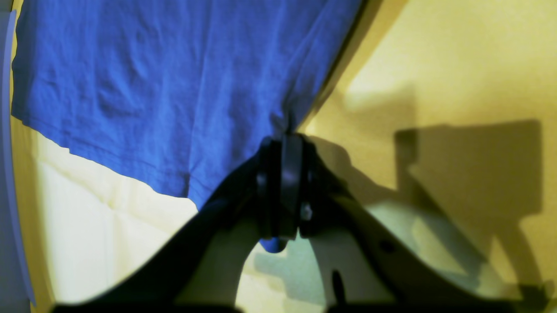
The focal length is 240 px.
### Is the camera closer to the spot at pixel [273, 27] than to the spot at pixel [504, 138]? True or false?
False

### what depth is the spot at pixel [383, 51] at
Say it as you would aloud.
Ten centimetres

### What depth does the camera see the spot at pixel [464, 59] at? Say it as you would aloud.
Nine centimetres

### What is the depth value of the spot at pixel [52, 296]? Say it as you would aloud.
Thirty-two centimetres

